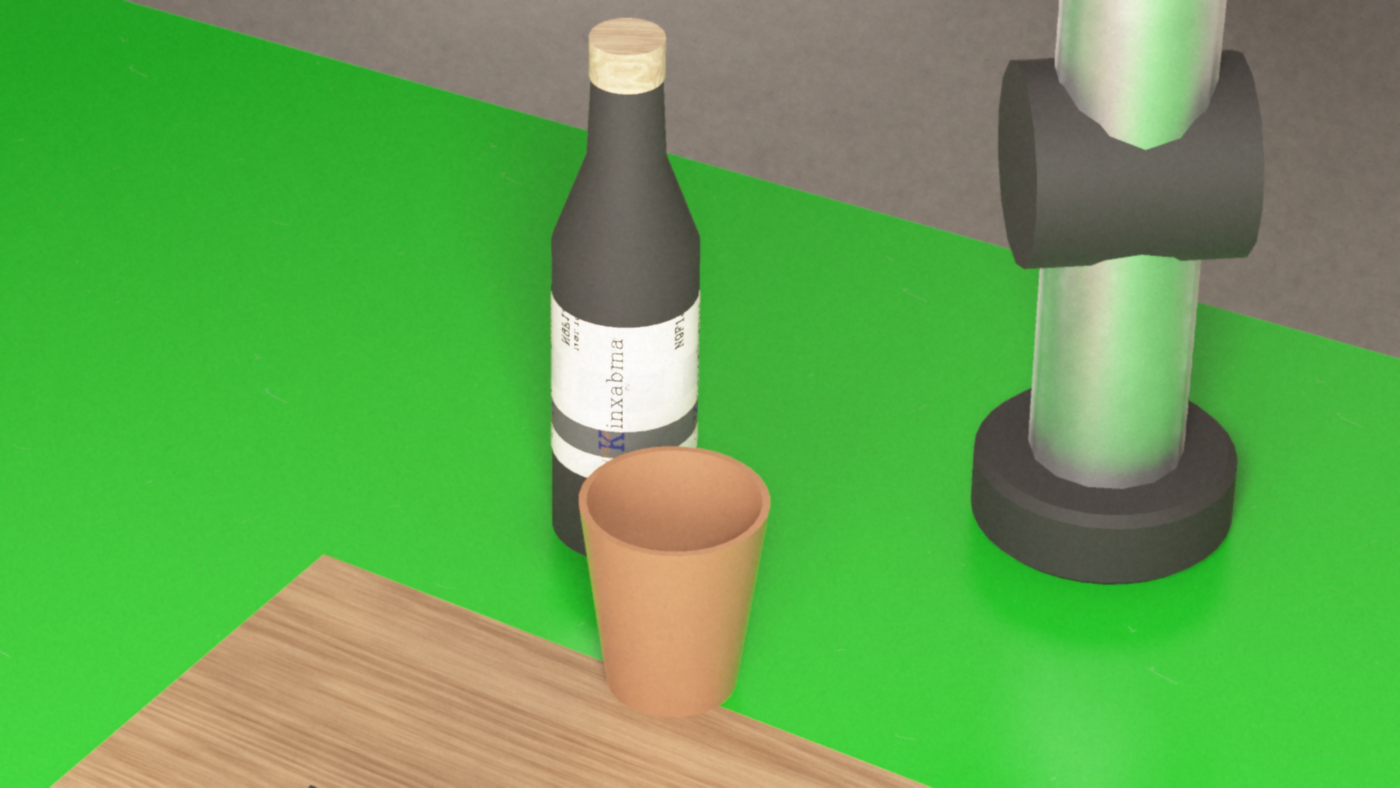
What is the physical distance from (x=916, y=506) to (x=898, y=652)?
10.3 centimetres

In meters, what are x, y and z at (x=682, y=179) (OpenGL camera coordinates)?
(-0.008, 0.100, -2.143)

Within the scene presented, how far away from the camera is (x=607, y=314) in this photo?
1822 mm

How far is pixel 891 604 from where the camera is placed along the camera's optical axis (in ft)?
6.126

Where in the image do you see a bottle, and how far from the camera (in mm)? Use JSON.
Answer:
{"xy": [622, 279], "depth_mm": 1812}

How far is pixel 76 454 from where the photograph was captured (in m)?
1.947

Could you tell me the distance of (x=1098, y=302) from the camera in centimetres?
182.9

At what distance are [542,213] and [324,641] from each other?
0.341 m

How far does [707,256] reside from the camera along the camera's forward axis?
2.087 meters

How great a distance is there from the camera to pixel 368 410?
6.492 ft

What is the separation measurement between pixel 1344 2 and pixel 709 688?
7.049 feet

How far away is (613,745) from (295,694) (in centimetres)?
13.0

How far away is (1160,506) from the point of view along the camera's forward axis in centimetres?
186.7

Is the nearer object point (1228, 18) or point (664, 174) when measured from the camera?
point (664, 174)

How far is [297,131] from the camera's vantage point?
7.135 ft

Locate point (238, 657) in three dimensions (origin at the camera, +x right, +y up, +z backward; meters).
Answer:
(-0.184, -0.105, -1.829)

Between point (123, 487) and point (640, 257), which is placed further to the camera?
point (123, 487)
